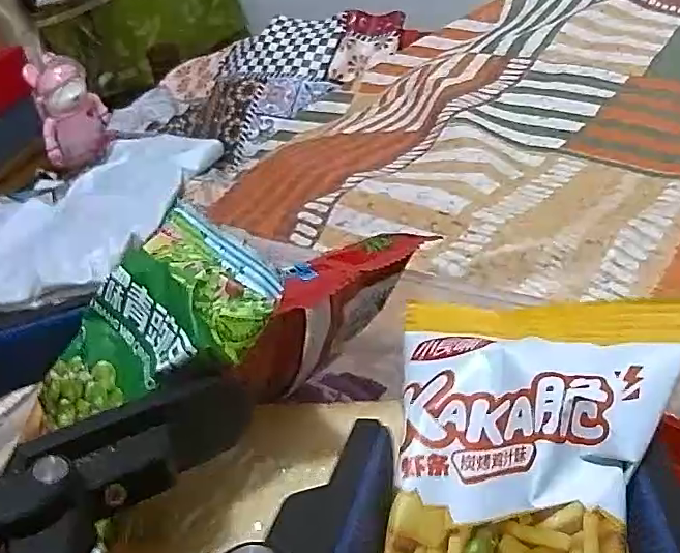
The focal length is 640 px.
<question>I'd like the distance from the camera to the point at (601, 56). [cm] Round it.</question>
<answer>42</answer>
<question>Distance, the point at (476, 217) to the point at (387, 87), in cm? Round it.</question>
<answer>31</answer>
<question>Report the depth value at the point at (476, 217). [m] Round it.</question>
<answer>0.29</answer>
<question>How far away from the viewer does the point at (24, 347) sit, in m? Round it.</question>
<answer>0.15</answer>
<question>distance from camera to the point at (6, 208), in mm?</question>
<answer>904</answer>
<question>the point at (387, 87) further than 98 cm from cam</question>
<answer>no</answer>
